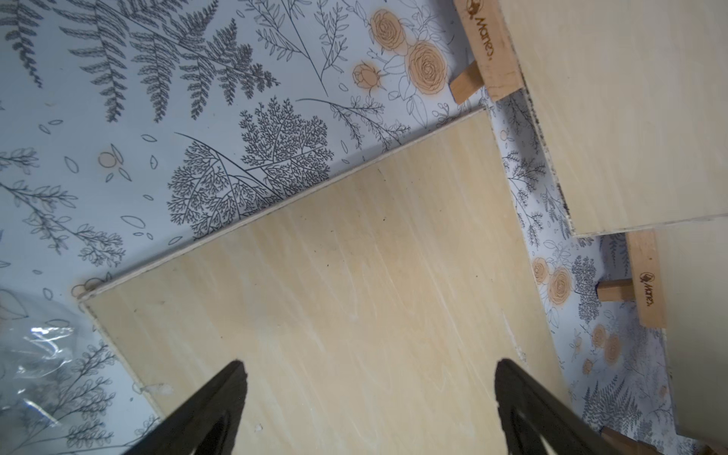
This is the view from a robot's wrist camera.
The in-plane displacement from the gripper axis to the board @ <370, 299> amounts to 0.2 cm to the right and 4.6 cm down.
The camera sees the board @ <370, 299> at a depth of 19.4 cm.
